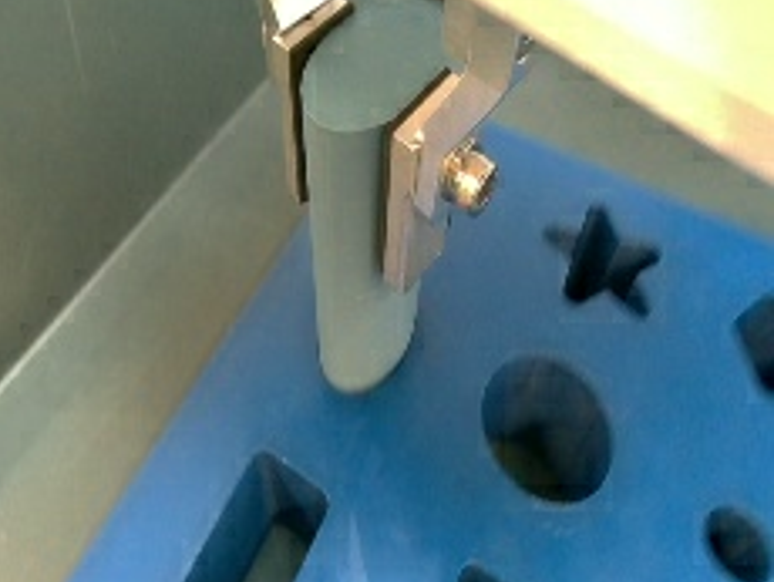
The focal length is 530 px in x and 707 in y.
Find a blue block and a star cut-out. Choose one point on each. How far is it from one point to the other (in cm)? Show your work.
Blue block: at (573, 486), depth ≈ 20.0 cm
Star cut-out: at (600, 257), depth ≈ 22.7 cm
Difference across the image ≈ 7.2 cm
Depth difference = 22.7 - 20.0 = 2.7 cm
Straight-line distance = sqrt(difference across the image^2 + depth difference^2) = sqrt(7.2^2 + 2.7^2) = 7.7 cm
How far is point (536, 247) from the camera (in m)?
0.213
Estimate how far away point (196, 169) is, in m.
0.316
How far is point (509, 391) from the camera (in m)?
0.200
